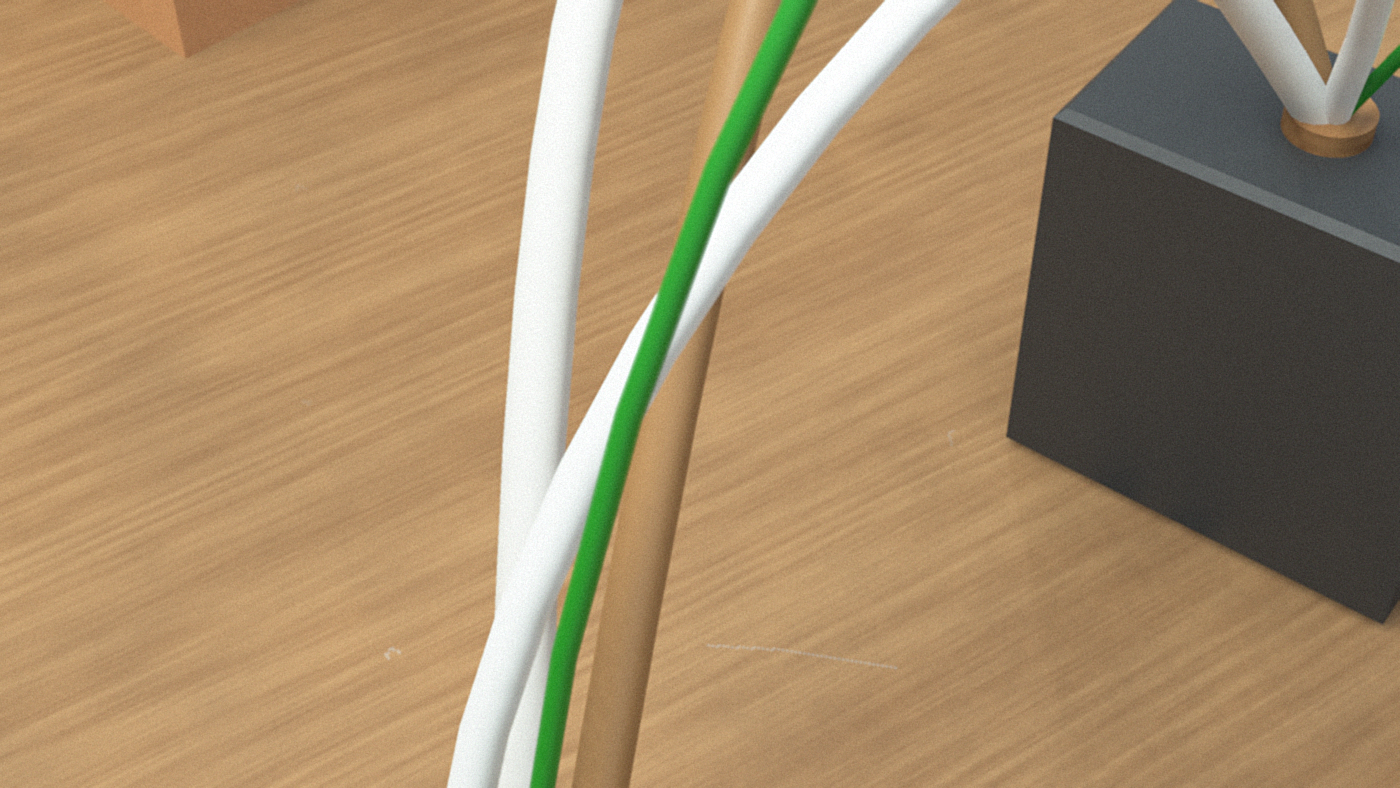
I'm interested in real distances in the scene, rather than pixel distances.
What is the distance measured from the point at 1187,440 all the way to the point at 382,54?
272mm

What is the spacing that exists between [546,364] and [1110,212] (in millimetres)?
187

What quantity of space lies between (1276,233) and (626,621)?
0.183 metres

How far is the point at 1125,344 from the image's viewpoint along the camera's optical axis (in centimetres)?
45.7

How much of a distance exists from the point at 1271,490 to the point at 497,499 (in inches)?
6.85

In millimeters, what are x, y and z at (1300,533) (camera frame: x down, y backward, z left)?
(30, -458, -131)

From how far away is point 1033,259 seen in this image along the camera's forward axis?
460mm

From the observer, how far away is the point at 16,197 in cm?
56.6

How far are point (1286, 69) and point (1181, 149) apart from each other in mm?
26

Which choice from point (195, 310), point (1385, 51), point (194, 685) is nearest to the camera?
point (194, 685)

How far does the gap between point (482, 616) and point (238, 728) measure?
0.189ft

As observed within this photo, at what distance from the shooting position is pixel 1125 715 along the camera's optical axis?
444 mm

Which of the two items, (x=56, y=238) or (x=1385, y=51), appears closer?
(x=56, y=238)

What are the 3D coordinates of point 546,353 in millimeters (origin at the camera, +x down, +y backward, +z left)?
(-6, -287, 21)

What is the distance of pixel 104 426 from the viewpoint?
0.505m

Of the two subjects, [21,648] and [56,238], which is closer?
[21,648]

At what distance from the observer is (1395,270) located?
40.2 centimetres

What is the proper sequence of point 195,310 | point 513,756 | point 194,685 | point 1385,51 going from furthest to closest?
1. point 1385,51
2. point 195,310
3. point 194,685
4. point 513,756

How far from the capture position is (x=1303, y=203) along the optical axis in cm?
41.0

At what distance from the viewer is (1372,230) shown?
0.404 meters

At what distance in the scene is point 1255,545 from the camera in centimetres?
46.9

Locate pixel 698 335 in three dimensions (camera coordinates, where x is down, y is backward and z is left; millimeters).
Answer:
(-8, -290, 0)
